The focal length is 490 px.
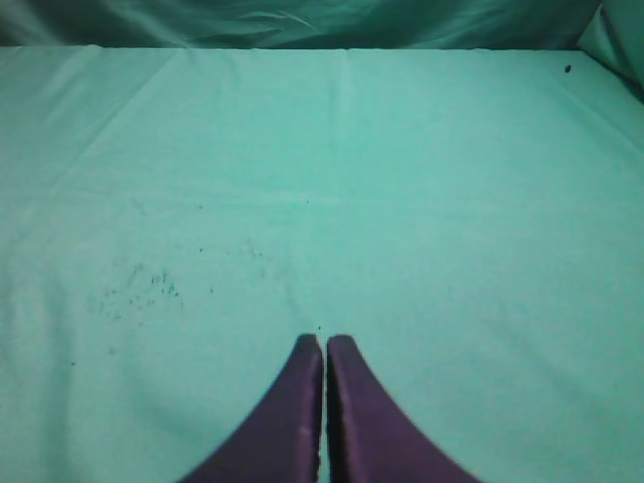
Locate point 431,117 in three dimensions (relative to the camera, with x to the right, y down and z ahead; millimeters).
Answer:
(102, -102, 472)

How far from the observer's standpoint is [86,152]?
458mm

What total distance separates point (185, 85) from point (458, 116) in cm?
30.7

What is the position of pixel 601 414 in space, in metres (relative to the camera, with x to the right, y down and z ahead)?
(0.131, 0.090, 0.235)

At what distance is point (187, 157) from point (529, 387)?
32.8 cm

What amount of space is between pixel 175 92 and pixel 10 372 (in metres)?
0.36

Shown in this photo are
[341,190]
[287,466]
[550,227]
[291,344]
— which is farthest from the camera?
[341,190]

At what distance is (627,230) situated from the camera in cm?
33.1

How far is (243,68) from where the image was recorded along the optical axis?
0.59 meters

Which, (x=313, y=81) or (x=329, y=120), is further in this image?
(x=313, y=81)

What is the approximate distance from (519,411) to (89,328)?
0.24 metres

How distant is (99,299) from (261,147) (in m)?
0.20

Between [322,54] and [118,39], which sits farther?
[118,39]

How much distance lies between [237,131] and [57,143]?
0.562 feet

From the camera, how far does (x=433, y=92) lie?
1.685 feet

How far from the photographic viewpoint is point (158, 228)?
0.36 meters

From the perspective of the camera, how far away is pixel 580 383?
0.814 ft

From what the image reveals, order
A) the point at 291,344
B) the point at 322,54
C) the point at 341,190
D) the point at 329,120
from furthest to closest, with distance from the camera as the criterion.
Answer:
the point at 322,54
the point at 329,120
the point at 341,190
the point at 291,344

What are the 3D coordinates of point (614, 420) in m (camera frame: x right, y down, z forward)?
(0.135, 0.092, 0.232)

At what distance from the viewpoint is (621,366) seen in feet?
0.83

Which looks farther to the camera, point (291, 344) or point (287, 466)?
point (291, 344)

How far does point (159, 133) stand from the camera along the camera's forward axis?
0.48 m

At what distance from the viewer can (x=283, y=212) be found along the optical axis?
372 millimetres
